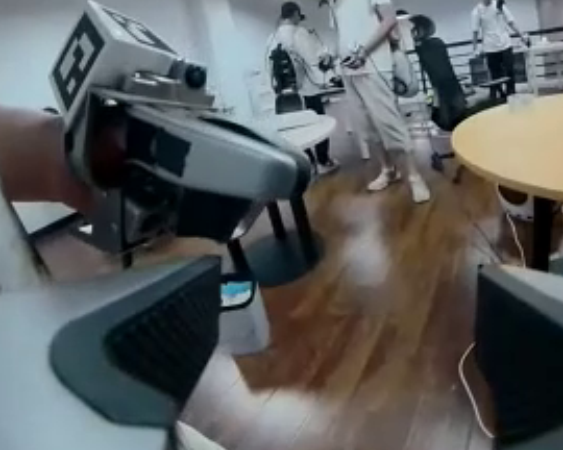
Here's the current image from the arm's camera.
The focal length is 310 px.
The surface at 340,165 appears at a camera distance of 3.03 m.
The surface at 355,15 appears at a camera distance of 1.71 m.
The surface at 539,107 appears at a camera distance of 0.89 m.
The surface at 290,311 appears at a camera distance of 1.54 m.
